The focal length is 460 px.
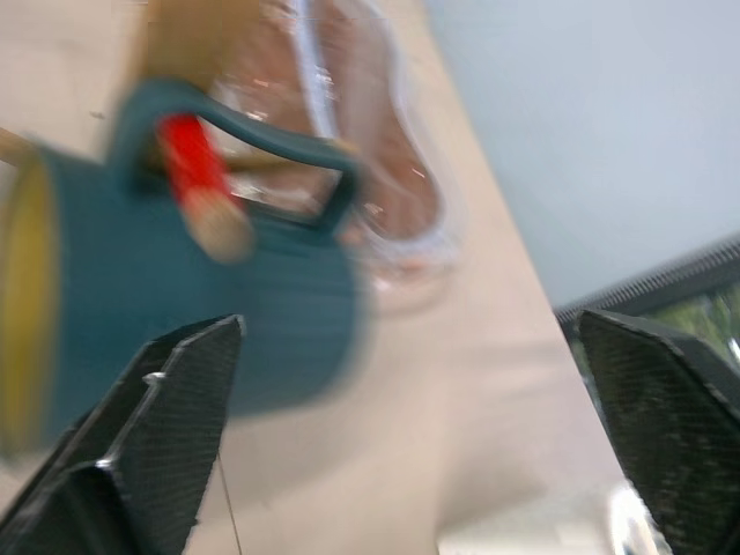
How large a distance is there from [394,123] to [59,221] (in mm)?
268

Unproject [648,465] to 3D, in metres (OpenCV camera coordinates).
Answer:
(0.048, 0.032, 0.075)

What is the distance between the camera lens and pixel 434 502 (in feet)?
0.940

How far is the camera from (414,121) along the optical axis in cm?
38.6

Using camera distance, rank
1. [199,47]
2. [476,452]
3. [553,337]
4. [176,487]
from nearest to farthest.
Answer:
[176,487] → [199,47] → [476,452] → [553,337]

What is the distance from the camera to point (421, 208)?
0.342 metres

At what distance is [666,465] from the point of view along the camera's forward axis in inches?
2.79

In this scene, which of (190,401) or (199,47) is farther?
(199,47)

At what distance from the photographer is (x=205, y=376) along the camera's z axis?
0.082m

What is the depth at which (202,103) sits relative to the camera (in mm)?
113

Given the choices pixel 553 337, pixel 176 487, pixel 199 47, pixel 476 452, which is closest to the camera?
pixel 176 487

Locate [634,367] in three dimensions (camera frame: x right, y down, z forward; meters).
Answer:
(0.047, 0.016, 0.079)

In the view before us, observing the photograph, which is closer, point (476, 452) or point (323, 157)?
point (323, 157)

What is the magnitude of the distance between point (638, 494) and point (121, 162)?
13.7 cm

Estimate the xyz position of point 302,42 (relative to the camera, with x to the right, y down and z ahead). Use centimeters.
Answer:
(-3.8, -14.8, 28.4)

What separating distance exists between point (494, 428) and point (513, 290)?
15.2 cm

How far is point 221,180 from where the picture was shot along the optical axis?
113 millimetres

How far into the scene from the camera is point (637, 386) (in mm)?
78

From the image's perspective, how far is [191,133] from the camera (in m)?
0.112

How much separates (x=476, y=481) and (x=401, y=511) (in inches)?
2.69

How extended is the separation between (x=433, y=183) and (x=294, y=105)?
14.6 cm

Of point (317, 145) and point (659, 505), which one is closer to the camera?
point (659, 505)
